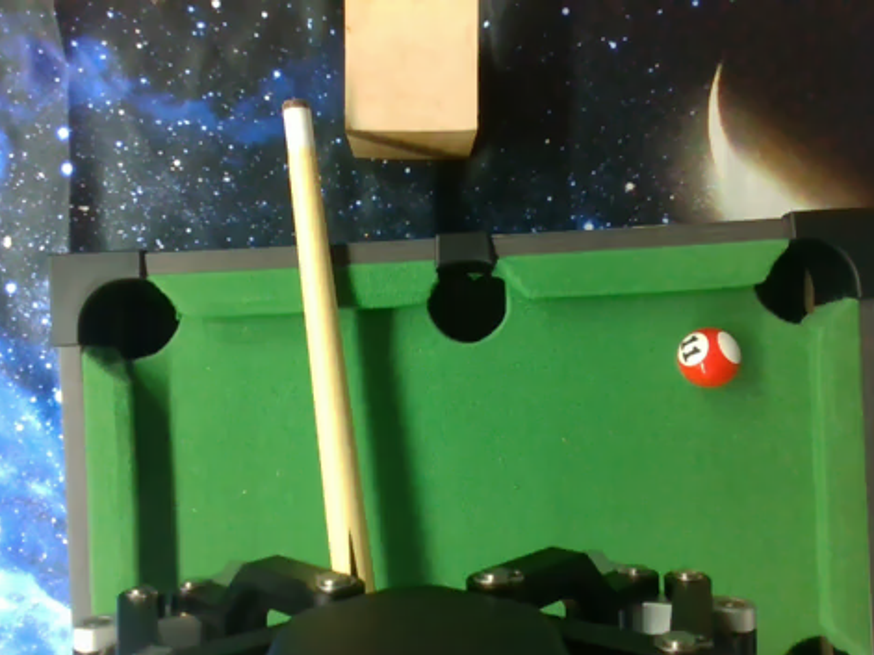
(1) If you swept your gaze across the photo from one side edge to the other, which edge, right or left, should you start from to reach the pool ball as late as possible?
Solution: left
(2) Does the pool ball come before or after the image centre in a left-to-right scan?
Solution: after
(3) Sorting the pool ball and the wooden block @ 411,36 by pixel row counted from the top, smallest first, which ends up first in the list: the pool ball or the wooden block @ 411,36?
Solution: the wooden block
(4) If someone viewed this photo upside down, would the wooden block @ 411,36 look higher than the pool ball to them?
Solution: no
